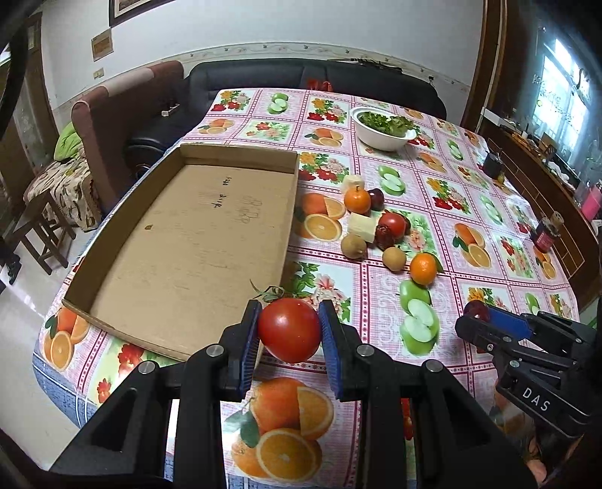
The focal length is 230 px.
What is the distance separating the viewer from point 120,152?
1.023 m

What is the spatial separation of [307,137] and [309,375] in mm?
433

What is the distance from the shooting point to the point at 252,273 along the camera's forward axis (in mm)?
228

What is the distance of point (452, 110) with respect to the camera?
49.76 inches

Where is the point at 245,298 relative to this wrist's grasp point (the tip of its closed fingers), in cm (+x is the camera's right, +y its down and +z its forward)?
(-4.0, 1.3, 7.9)

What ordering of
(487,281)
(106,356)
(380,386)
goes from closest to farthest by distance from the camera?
1. (380,386)
2. (106,356)
3. (487,281)

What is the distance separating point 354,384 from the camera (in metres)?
0.067

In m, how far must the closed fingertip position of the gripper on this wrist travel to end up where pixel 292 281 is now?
0.100

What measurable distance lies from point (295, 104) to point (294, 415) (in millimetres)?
608

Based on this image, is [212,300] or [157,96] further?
[157,96]

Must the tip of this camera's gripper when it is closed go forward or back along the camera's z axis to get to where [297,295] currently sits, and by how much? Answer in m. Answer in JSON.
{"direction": "forward", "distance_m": 0.090}

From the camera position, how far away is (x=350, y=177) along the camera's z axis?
1.019 feet

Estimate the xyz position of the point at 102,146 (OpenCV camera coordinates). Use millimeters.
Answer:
(-1019, -551, 870)

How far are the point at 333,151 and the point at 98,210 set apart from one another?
1.544 metres

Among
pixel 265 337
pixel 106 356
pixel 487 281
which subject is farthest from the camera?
pixel 487 281

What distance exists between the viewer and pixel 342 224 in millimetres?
288

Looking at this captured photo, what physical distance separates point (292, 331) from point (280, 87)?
1.586m

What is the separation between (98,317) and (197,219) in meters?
0.171

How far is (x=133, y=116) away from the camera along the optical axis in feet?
3.323

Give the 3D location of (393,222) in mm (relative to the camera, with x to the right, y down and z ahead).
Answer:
(125, -29, 258)

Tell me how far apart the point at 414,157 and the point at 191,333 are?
51.5 centimetres

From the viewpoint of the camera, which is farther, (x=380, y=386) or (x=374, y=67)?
(x=374, y=67)

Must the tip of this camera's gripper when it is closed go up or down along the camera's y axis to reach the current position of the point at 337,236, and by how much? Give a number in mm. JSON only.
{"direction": "up", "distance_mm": 47}

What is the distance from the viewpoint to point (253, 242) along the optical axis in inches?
10.01

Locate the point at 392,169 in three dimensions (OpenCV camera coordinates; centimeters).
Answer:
(19.4, -14.5, 38.6)

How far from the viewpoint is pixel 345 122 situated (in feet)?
1.613

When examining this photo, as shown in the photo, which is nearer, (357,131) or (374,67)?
(357,131)
